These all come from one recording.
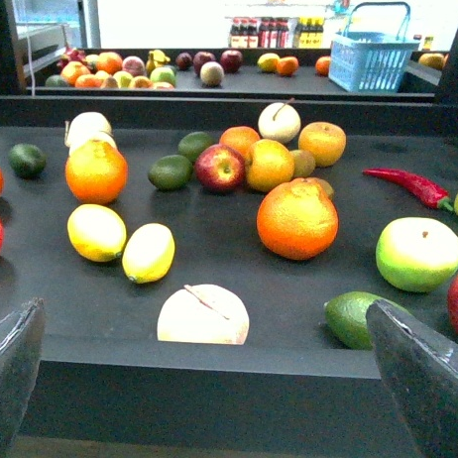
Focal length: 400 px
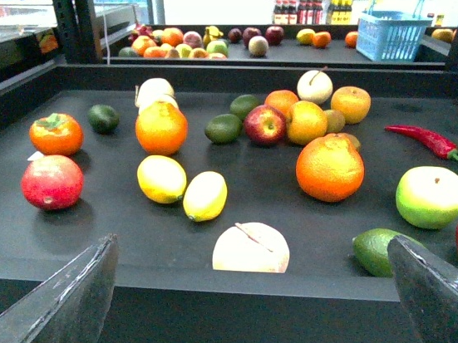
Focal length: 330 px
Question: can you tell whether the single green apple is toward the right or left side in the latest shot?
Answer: right

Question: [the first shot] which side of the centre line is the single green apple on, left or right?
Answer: right

